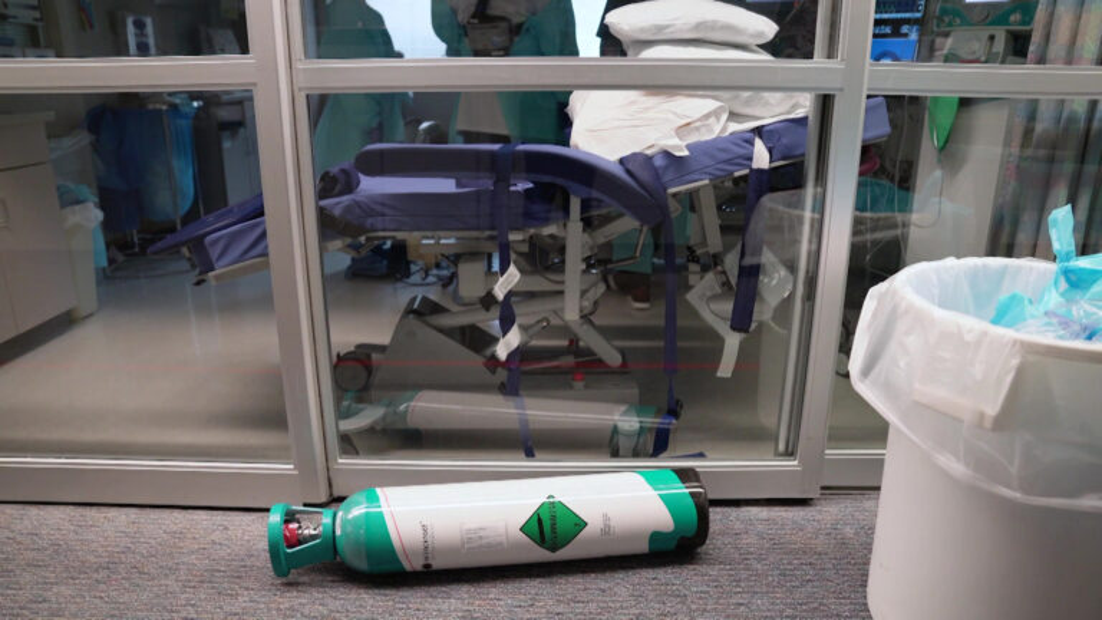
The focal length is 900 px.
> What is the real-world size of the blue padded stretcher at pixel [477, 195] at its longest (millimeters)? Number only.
1701
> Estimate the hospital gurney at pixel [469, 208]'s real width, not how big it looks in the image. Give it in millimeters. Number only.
709
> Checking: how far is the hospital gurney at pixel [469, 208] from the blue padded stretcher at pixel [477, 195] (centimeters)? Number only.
3.6
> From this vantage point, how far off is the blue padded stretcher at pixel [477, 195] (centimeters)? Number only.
208.9
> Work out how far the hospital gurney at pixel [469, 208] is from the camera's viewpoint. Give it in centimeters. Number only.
210.3
